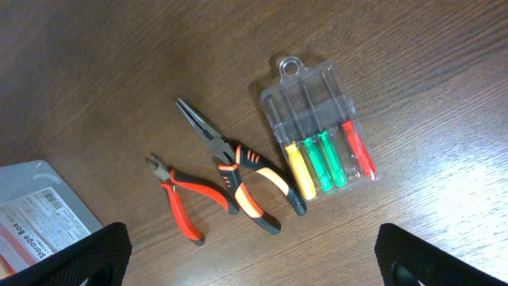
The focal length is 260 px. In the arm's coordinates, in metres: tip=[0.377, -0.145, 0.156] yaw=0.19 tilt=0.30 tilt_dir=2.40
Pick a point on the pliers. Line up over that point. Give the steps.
Pliers: at (242, 156)
Where the gripper would land: (282, 149)
Offset right in the picture ≈ -0.038 m
Offset up in the picture ≈ -0.007 m
Picture right, in the arm's axes = (cos(yaw), sin(yaw)) = (cos(0.19), sin(0.19)) = (0.982, 0.189)
Picture up, in the arm's axes = (-sin(yaw), cos(yaw)) = (-0.189, 0.982)
Move = offset right × picture right + offset up × picture up = -0.038 × (0.982, 0.189) + (-0.007) × (-0.189, 0.982) = (-0.036, -0.014) m
New position = tip + move = (0.377, -0.145) + (-0.036, -0.014) = (0.341, -0.159) m
Length of the move = √((-0.036)² + (-0.014)²) = 0.039 m
Lined up already (within 0.02 m)? 0.039 ≥ 0.02, so no
